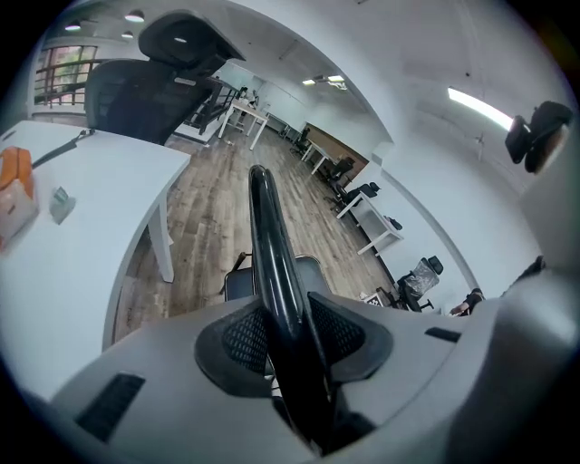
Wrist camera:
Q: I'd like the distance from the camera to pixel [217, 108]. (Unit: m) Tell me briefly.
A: I'd estimate 2.08 metres.
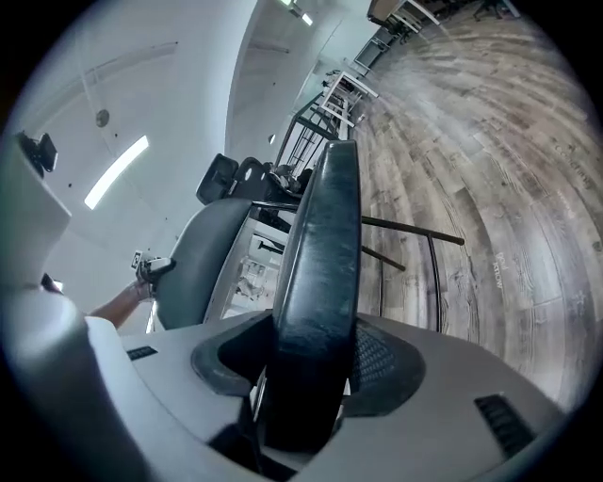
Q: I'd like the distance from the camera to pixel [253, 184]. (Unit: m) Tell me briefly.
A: I'd estimate 0.88 metres.
